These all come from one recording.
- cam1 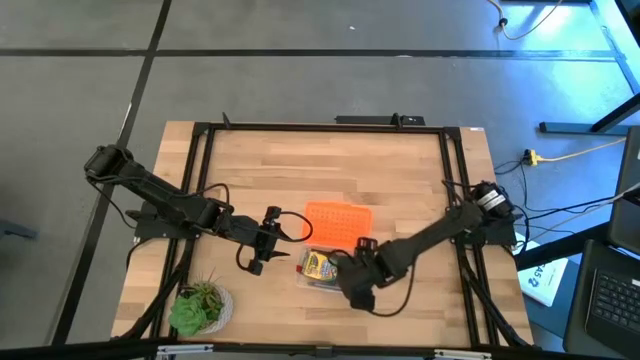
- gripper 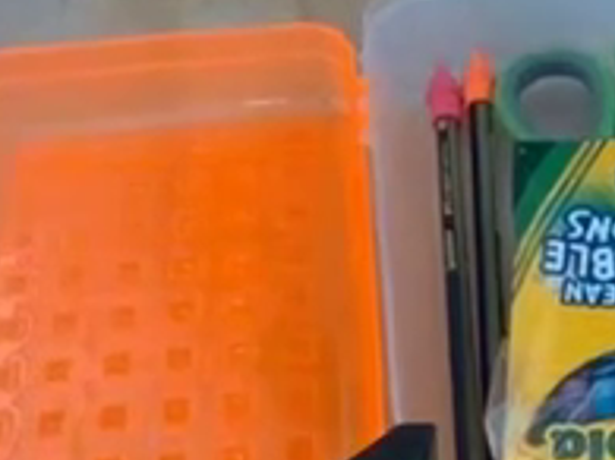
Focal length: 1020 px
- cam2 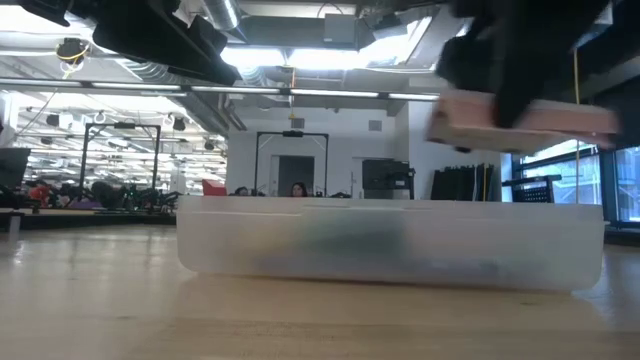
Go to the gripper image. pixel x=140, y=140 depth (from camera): 36.6 cm
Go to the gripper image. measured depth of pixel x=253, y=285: 31.7 cm
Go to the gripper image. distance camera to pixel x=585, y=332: 23.2 cm
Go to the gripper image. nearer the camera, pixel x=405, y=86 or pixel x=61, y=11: pixel x=405, y=86
